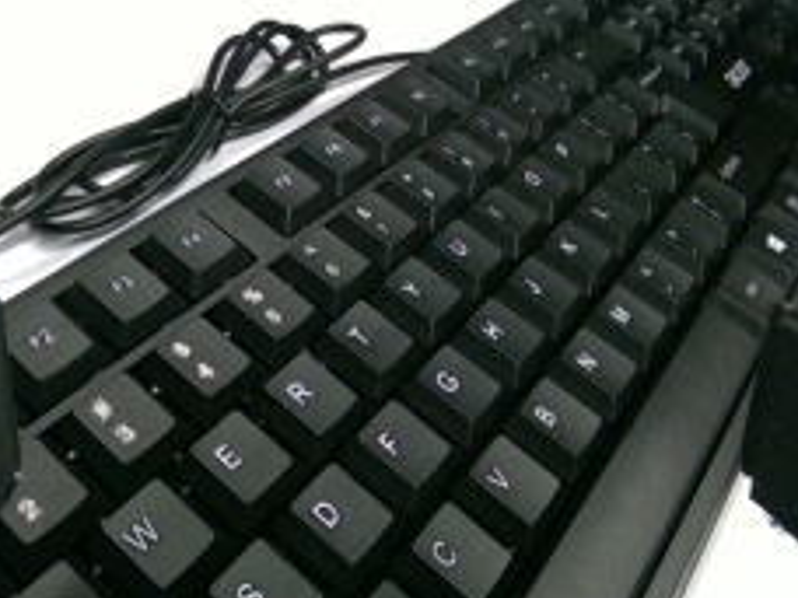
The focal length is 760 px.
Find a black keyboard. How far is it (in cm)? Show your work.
Pixel: (386, 372)
Edges: (124, 230), (715, 503)
Span in pixels = √((715 − 124)² + (503 − 230)²) = 651 px
Physical span ≈ 13.4 cm
Depth = focal length × physical span / span in pixels = 760 × 13.4 / 651 = 15.6 cm
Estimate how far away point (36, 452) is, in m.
0.12
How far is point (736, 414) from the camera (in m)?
0.17
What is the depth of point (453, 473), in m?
0.14
